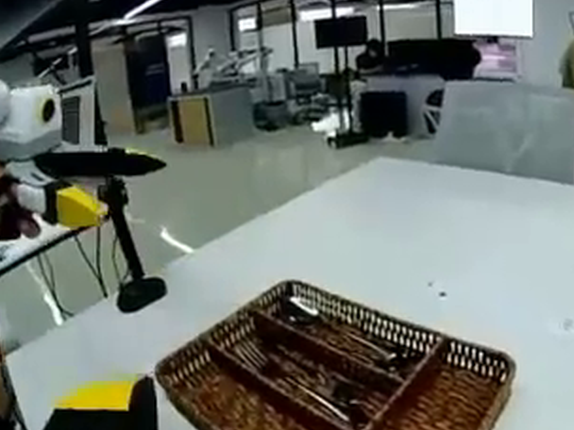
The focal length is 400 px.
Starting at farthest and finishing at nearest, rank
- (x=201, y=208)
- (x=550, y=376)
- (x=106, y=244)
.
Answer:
(x=201, y=208)
(x=106, y=244)
(x=550, y=376)

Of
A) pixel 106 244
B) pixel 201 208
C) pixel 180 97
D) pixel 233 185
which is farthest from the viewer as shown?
pixel 180 97

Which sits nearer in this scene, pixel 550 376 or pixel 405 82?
pixel 550 376

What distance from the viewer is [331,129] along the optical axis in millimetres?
5296

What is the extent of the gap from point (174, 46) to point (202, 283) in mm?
6645

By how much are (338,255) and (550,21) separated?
5.062 metres

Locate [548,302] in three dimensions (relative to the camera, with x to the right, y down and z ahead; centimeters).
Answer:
(38.2, 13.5, 49.0)

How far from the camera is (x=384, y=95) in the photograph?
440.0 cm

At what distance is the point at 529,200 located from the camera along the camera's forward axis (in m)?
0.817

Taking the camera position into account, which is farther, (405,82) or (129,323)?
(405,82)

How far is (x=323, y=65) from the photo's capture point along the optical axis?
232.99 inches

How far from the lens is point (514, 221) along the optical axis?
2.425 ft

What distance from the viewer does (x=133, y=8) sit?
19.437ft

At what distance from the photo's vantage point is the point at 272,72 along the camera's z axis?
5.898 meters

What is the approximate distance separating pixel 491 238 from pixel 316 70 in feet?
18.354

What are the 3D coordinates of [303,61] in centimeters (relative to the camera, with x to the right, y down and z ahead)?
(18.9, -245.1, 606.1)

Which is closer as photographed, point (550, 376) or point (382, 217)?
point (550, 376)

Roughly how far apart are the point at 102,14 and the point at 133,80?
146.1 cm

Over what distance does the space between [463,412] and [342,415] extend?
13.3cm

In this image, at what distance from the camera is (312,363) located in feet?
1.586

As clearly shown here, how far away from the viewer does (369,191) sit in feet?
3.339

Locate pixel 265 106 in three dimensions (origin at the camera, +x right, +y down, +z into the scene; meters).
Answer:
(-0.357, -1.614, 5.840)

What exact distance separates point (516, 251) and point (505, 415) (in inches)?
14.81
